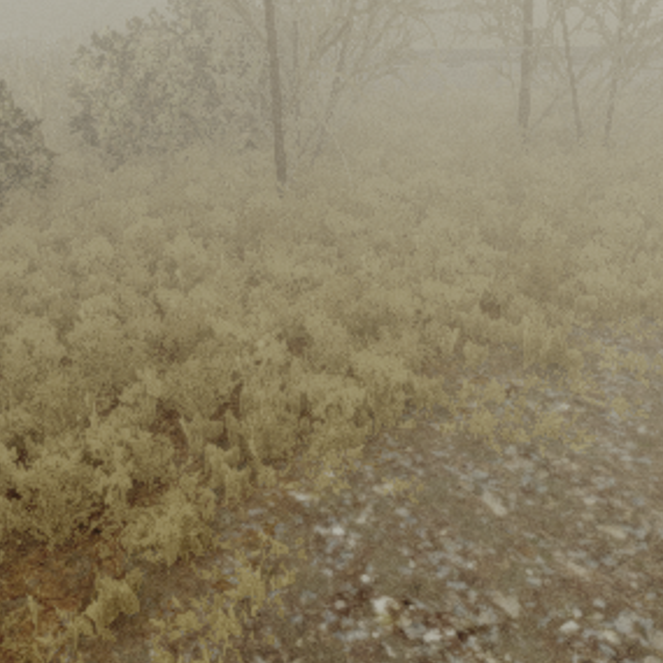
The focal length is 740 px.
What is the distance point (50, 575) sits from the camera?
5.40 metres

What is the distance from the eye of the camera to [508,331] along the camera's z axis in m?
8.58

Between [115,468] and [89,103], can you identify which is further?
[89,103]

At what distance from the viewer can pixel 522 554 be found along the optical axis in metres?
5.82

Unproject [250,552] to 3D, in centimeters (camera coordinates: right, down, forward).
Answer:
(-65, 165, 571)

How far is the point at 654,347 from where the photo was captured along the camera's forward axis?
855cm

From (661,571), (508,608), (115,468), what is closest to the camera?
(508,608)

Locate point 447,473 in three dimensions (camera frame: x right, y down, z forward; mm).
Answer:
(916, 1165, 6613)

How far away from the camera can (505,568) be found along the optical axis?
224 inches

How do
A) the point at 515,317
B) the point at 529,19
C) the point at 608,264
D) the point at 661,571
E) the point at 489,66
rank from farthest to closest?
the point at 489,66, the point at 529,19, the point at 608,264, the point at 515,317, the point at 661,571

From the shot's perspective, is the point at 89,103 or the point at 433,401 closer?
the point at 433,401

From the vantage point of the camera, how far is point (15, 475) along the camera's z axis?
18.8 ft

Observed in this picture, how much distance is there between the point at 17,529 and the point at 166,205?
7.51m

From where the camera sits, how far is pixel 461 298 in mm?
8924

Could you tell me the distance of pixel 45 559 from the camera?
5.54 m

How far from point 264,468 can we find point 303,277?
4.13 m

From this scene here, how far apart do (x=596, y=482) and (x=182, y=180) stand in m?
8.99

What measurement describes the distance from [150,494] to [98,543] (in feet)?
2.14

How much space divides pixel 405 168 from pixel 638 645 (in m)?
9.18

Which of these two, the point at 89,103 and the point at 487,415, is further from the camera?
the point at 89,103

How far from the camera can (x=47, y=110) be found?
16712 millimetres

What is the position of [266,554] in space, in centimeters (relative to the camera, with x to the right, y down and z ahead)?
(-52, 166, 570)
